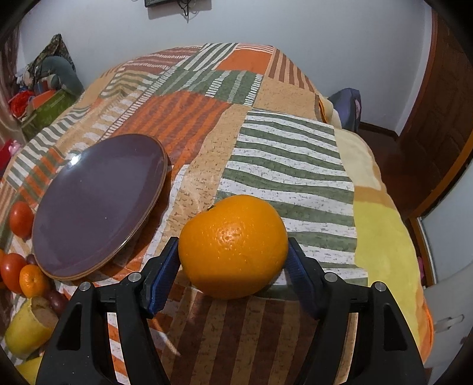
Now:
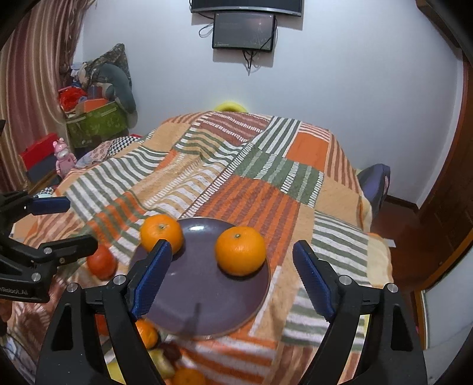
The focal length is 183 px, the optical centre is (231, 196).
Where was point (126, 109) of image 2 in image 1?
[73, 92]
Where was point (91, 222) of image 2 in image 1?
[20, 187]
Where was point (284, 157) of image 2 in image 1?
[214, 70]
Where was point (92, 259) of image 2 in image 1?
[11, 216]
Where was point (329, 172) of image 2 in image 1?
[271, 75]
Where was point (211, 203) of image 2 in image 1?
[123, 126]
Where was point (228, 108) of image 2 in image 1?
hidden
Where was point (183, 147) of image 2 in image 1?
[108, 93]
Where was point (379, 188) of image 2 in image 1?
[350, 112]
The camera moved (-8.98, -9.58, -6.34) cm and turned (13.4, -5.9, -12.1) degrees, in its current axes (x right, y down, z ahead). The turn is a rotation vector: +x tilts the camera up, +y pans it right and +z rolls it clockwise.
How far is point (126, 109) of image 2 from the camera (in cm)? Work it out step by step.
Match in image 1: (73, 92)
Lens distortion: too large to triangulate
Estimated depth ≈ 125.2 cm
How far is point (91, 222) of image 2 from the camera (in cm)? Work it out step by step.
Match in image 1: (20, 187)
Lens distortion: too large to triangulate
Estimated depth ≈ 24.9 cm
